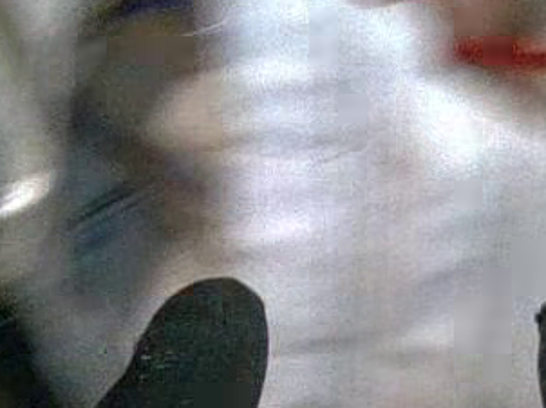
As for point [348, 365] and point [196, 352], the farther away is point [348, 365].
The distance from the camera to point [409, 212] is 183 millimeters.
The camera depth at point [452, 125] is 181 millimeters.
In camera coordinates, point [304, 304] has a depth of 194 millimeters.
A straight line from point [409, 212] to point [234, 118] would be 49 millimeters long.
